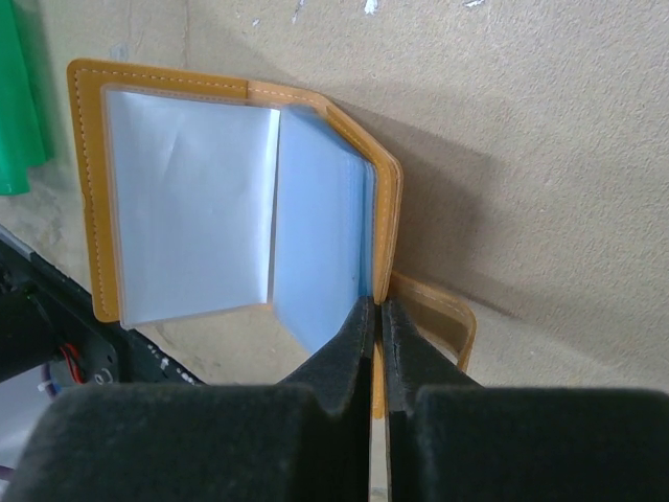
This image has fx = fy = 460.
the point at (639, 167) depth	11.5cm
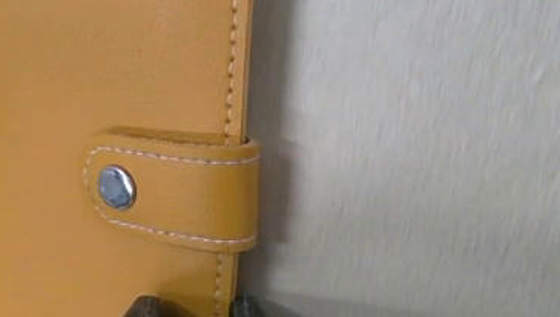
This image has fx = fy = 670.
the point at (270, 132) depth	14.3cm
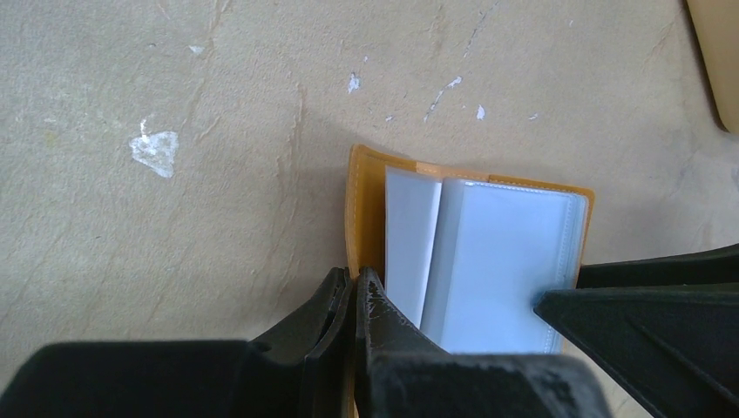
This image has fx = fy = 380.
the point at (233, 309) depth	15.9cm
